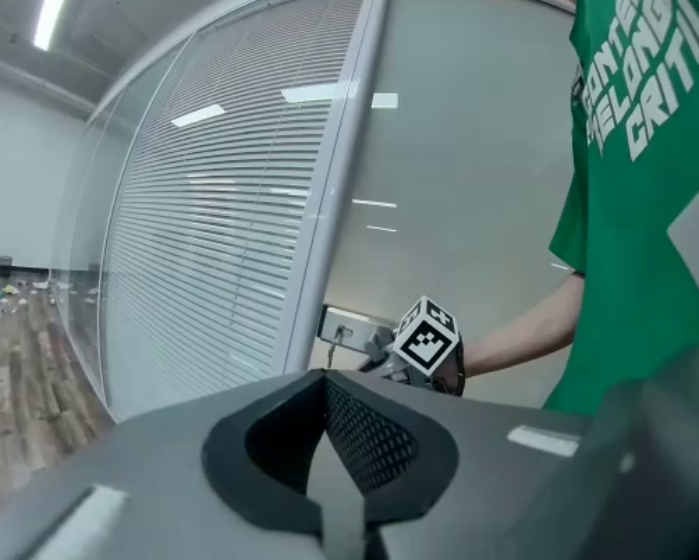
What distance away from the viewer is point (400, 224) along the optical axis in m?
0.388

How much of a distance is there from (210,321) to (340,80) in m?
0.660

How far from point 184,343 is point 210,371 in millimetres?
120

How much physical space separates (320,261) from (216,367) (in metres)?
0.381

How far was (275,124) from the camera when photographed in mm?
411

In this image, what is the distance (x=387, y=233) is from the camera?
393mm

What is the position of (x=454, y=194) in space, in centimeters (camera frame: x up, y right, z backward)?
(15.9, 20.2, -36.5)

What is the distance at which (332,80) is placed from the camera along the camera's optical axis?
379 mm

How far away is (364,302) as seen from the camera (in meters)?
0.404

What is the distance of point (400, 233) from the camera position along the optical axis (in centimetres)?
38.8

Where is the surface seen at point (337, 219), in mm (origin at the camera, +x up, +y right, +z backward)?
(117, -22, -394)

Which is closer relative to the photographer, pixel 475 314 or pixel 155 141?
pixel 475 314

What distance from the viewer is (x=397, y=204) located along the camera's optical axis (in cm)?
38.9

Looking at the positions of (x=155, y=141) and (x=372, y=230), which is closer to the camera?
(x=372, y=230)

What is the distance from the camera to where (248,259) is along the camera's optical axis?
16.64 inches

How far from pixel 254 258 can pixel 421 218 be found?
1.143 feet

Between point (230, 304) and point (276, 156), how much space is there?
0.355 meters

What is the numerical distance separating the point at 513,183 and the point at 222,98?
823mm

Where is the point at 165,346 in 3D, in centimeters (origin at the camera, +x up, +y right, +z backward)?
(-21.4, -55.9, -49.3)

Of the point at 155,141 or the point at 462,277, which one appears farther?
the point at 155,141

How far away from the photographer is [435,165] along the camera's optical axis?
37.1 cm
